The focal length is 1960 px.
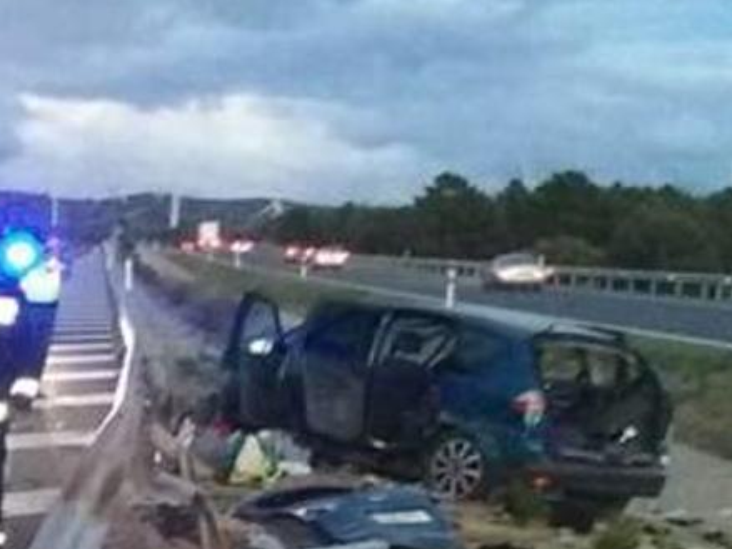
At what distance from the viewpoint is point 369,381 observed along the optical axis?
15.1 meters

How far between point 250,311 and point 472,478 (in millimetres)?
3504

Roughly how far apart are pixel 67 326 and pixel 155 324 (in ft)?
19.2

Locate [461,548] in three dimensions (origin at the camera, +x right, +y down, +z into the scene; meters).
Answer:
(0.54, 1.55, 11.09)

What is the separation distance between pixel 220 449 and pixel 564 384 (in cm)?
263

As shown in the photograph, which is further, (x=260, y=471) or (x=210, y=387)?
(x=210, y=387)

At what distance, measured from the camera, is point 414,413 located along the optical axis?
1472cm

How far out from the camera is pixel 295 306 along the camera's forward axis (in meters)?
40.2

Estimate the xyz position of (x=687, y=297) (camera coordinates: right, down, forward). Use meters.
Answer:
(9.75, 0.71, 59.16)

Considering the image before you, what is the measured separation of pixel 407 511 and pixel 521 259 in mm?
56576

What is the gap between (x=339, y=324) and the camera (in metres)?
15.6

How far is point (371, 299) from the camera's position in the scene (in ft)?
56.1

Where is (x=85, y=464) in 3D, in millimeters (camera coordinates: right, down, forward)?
(-1584, 1076, 11106)

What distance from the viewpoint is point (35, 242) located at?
67.4 feet

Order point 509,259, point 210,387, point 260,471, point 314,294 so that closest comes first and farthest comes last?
point 260,471 < point 210,387 < point 314,294 < point 509,259

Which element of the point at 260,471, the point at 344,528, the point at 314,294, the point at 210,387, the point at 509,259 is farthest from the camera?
the point at 509,259

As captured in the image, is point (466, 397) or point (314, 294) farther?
point (314, 294)

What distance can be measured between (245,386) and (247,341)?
513mm

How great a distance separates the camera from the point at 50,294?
21.4 m

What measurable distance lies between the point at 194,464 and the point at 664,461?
3.57 meters

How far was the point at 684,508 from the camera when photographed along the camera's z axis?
62.0ft

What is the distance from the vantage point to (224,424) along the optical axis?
1599cm

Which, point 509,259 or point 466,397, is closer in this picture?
point 466,397
